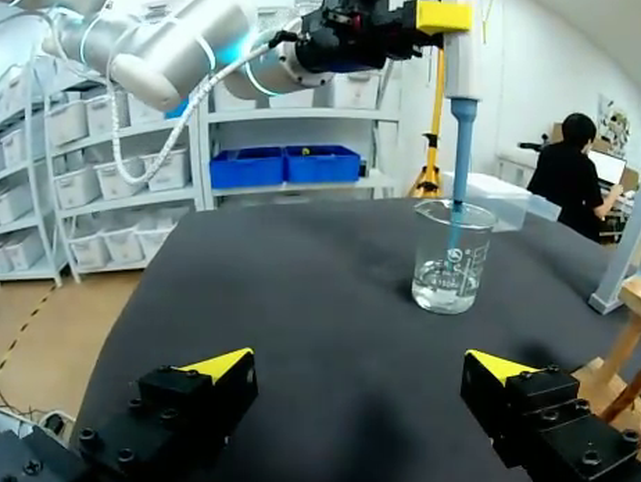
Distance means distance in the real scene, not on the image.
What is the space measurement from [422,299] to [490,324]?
63mm

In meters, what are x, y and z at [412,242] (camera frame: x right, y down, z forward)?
(0.115, 0.001, 0.353)

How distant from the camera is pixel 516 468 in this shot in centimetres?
9.0

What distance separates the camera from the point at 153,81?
0.812 ft

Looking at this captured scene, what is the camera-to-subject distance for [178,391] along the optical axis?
6.8 cm

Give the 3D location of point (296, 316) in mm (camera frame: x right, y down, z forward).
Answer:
(-20, 59, 229)

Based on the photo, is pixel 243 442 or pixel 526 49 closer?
pixel 243 442

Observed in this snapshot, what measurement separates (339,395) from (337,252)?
19.5cm

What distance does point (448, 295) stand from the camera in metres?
0.213

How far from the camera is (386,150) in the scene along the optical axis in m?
2.134

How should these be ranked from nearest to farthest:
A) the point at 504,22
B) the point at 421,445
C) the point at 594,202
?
the point at 421,445
the point at 594,202
the point at 504,22

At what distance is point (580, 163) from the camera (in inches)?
38.87

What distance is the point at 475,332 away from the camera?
196 mm

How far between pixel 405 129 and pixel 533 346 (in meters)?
2.240

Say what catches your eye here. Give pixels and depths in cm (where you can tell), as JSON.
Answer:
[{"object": "beaker", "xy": [451, 261]}, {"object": "pipette", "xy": [459, 81], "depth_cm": 17.1}]

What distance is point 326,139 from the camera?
210.7 centimetres

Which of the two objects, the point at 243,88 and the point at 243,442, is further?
the point at 243,88

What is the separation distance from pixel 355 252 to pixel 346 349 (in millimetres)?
155
